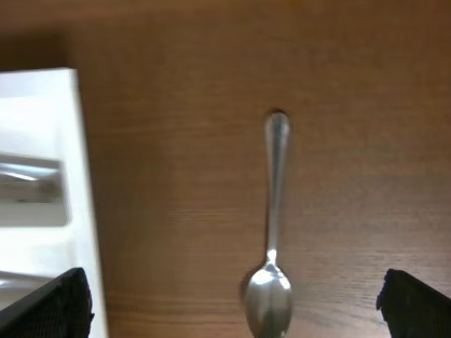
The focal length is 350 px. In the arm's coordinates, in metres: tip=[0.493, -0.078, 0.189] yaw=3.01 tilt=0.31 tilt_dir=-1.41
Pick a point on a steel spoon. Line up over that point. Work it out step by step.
Steel spoon: pixel (270, 291)
Spot straight below the gripper: (257, 169)
Offset right in the image: about 0.012 m
Offset up in the image: about -0.105 m
Image right, in the arm's axes = (cos(yaw), sin(yaw)) = (cos(3.01), sin(3.01)) = (-0.991, 0.131)
Image up, in the arm's axes = (-sin(yaw), cos(yaw)) = (-0.131, -0.991)
Move = offset right * image right + offset up * image up = 0.012 * (-0.991, 0.131) + (-0.105) * (-0.131, -0.991) = (0.002, 0.106) m
New position = tip + move = (0.493, -0.078) + (0.002, 0.106) = (0.495, 0.028) m
Length of the move = sqrt(0.002^2 + 0.106^2) = 0.106 m
Lined up to begin with (within 0.02 m)? 0.106 >= 0.02, so no
